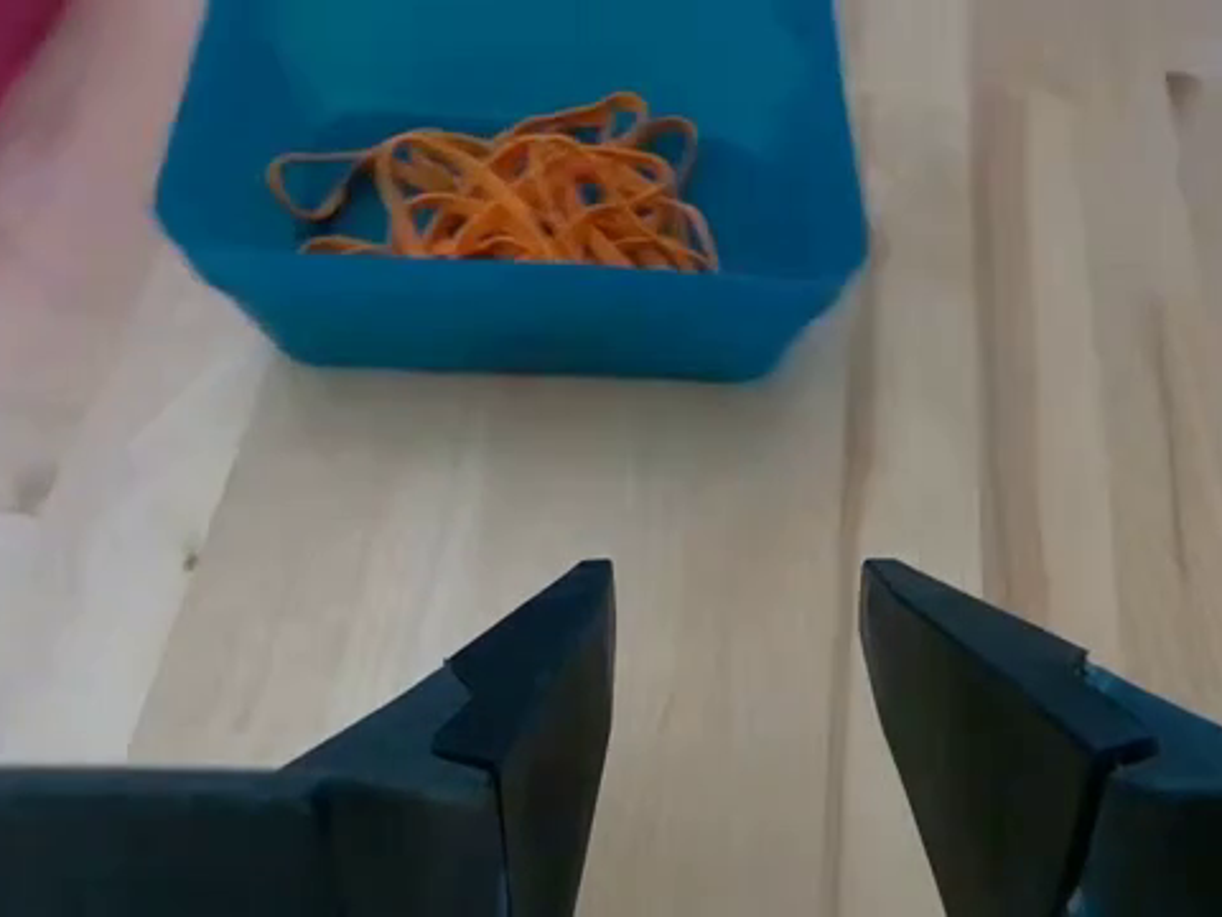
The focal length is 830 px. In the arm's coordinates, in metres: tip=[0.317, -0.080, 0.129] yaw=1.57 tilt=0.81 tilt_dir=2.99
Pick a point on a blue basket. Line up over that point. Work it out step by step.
Blue basket: at (327, 75)
Where the gripper would land: (625, 744)
Gap right in the image ≈ -0.111 m
Gap up in the image ≈ 0.215 m
Image right, in the arm's axes = (cos(yaw), sin(yaw)) = (cos(1.57), sin(1.57)) = (0.001, 1.000)
Image up, in the arm's axes = (-sin(yaw), cos(yaw)) = (-1.000, 0.001)
Move = gap right · image right + gap up · image up = -0.111 · (0.001, 1.000) + 0.215 · (-1.000, 0.001) = (-0.215, -0.111) m
New position = tip + move = (0.317, -0.080) + (-0.215, -0.111) = (0.102, -0.191) m
Distance to move = √((-0.215)² + (-0.111)²) = 0.242 m
Already lined up (within 0.02 m)? 0.242 ≥ 0.02, so no
